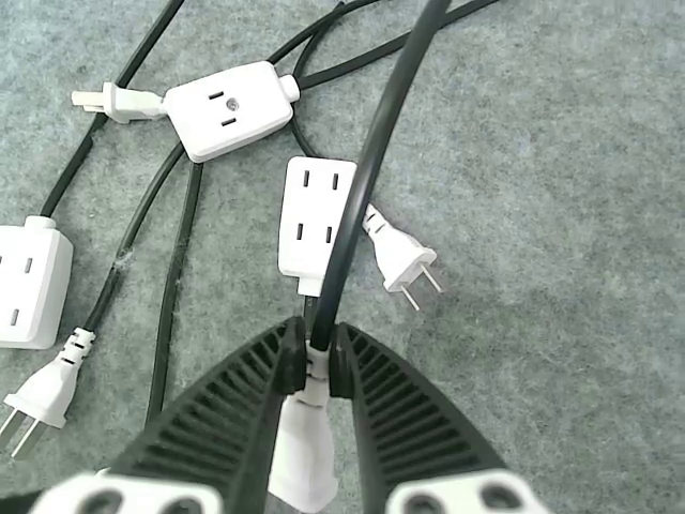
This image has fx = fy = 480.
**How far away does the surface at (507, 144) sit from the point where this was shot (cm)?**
22.7 centimetres, roughly.

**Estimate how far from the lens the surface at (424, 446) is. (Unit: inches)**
The camera is 3.5 inches from the surface at (424, 446).

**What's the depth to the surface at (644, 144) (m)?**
Around 0.223 metres.

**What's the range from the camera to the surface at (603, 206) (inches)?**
It's 8.5 inches away.

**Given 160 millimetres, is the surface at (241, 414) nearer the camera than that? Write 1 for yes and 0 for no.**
1

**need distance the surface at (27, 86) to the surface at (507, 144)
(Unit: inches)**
Straight line: 9.5 inches.

